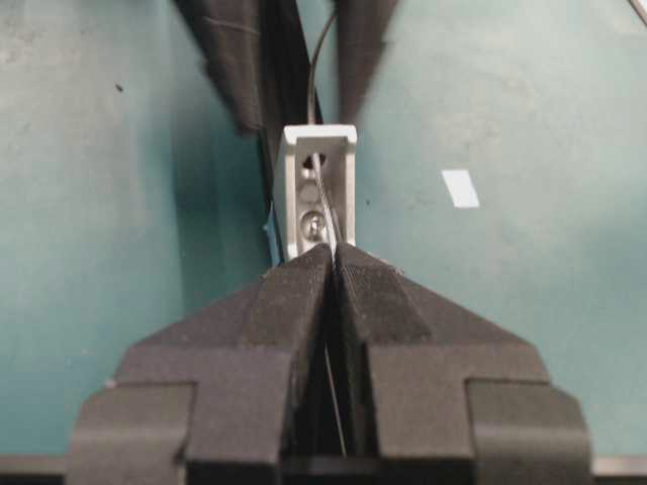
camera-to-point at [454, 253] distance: 22.9 cm
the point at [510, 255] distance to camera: 23.2 cm
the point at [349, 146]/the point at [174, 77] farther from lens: the point at [174, 77]
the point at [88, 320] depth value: 11.3 cm
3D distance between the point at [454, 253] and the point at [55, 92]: 16.0 cm
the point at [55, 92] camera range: 24.2 cm
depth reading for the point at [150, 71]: 25.6 cm
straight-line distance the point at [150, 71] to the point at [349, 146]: 12.5 cm
